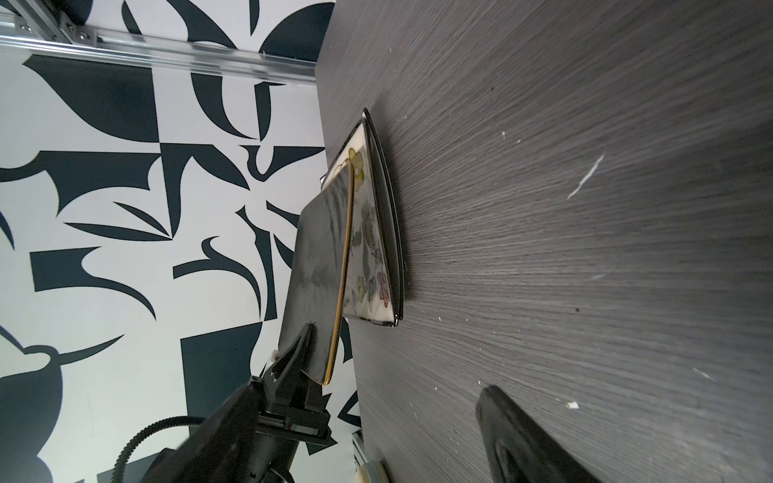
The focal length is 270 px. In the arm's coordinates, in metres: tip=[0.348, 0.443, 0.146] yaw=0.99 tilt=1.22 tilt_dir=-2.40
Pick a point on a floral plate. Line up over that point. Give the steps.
Floral plate: at (367, 259)
Going straight down, the gripper lands at: (593, 327)
Offset right in the image ≈ -0.230 m
Offset up in the image ≈ -0.024 m (measured parallel to the ground, though from here the point appears above the landing spot)
Image right, in the arm's axes = (cos(yaw), sin(yaw)) = (cos(0.99), sin(0.99)) = (0.549, 0.836)
Image up, in the arm's axes = (-sin(yaw), cos(yaw)) = (-0.836, 0.549)
Move = offset right × image right + offset up × image up = -0.230 × (0.549, 0.836) + (-0.024) × (-0.836, 0.549) = (-0.106, -0.205) m
Goal = tip + move = (0.348, 0.443) + (-0.106, -0.205) = (0.242, 0.238) m
Distance to move = √((-0.106)² + (-0.205)²) = 0.231 m
Already lined up (within 0.02 m)? 0.231 ≥ 0.02, so no
